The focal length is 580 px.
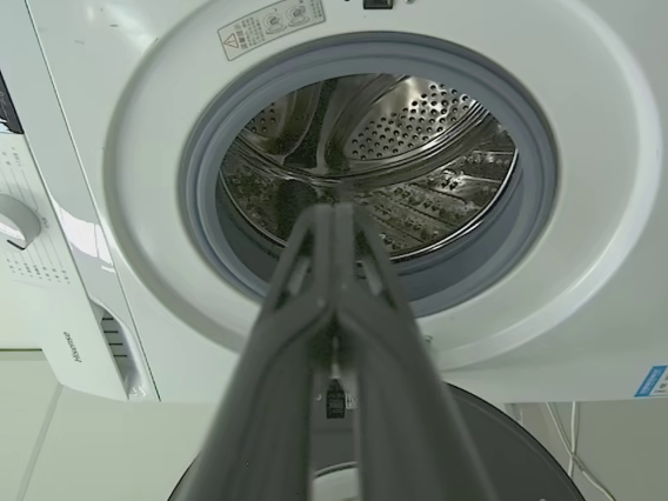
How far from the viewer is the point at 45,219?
0.530 metres

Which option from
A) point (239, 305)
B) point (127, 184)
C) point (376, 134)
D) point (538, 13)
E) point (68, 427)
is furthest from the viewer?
point (68, 427)

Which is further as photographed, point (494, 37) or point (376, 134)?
point (376, 134)

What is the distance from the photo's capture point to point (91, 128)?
0.456 meters

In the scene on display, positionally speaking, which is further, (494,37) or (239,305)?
(239,305)

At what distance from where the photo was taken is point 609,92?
1.500 ft

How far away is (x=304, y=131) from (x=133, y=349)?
423mm

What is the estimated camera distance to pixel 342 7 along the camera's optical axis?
0.408 metres

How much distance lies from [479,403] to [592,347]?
147 millimetres

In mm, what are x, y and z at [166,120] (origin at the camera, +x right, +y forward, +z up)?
(-138, 469, 107)

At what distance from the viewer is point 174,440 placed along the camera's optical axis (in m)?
1.309

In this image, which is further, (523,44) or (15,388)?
(15,388)

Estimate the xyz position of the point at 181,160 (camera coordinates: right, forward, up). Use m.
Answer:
(-0.133, 0.499, 0.078)

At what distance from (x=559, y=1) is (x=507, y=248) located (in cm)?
25.5

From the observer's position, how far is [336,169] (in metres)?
0.940

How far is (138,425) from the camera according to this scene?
4.388 ft

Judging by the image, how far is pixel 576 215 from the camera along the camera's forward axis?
0.553 m

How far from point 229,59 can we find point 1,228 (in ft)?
0.884

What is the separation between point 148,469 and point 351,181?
2.558 ft

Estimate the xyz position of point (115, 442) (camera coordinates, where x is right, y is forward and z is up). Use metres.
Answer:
(-0.478, 1.309, -0.417)

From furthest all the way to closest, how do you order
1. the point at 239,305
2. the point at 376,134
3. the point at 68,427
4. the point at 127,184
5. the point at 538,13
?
the point at 68,427
the point at 376,134
the point at 239,305
the point at 127,184
the point at 538,13

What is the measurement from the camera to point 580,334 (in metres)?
0.656

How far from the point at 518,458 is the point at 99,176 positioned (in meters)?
0.498
